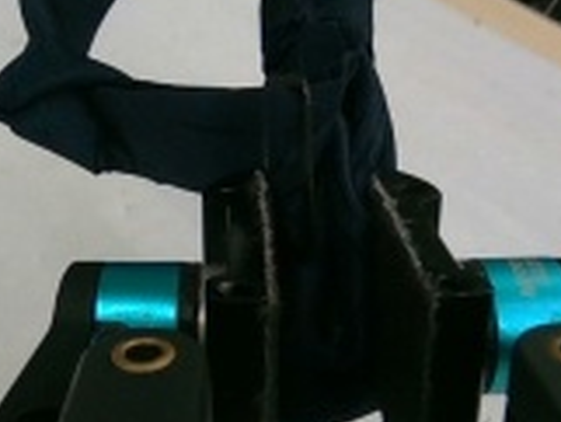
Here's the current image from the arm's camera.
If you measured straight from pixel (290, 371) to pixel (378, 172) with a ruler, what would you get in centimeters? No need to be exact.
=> 3 cm
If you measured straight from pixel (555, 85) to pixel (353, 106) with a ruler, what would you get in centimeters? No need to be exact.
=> 29 cm
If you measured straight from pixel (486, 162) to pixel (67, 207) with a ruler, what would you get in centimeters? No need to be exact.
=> 17 cm
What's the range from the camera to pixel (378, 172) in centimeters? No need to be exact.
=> 10 cm
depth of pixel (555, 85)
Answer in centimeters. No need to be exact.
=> 36 cm
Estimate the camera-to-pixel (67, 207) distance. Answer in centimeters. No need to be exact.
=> 27 cm
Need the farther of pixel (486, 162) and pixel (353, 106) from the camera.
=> Pixel (486, 162)
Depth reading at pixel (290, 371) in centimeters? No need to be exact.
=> 10 cm
